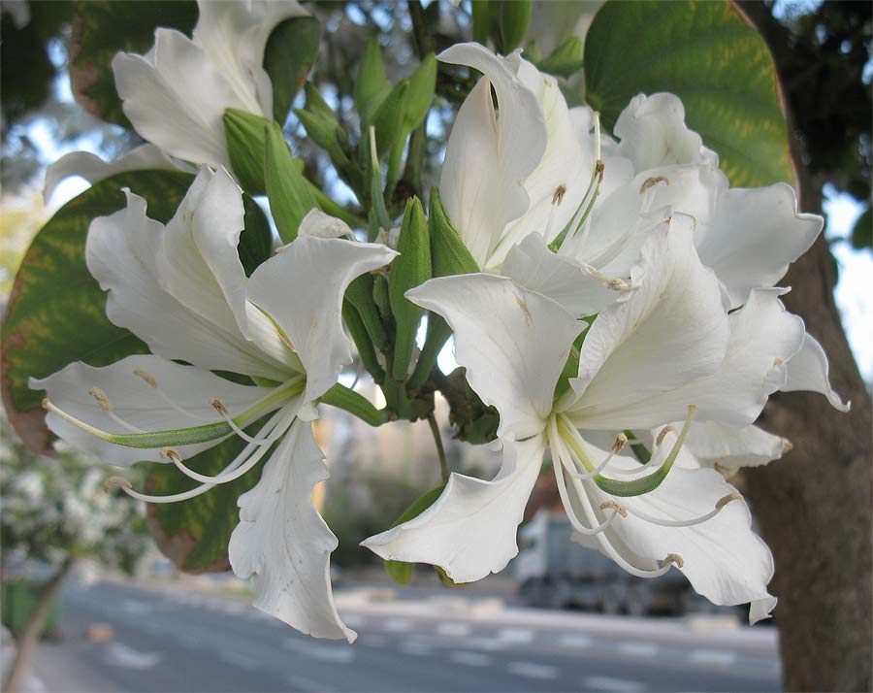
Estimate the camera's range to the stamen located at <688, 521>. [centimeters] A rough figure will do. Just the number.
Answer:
33
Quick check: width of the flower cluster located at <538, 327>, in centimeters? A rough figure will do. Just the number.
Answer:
20
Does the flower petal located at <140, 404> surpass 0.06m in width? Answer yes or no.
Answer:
No
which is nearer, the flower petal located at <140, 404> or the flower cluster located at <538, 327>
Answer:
flower cluster
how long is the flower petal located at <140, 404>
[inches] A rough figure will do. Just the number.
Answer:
3
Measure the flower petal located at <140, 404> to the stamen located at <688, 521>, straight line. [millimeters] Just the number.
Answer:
161
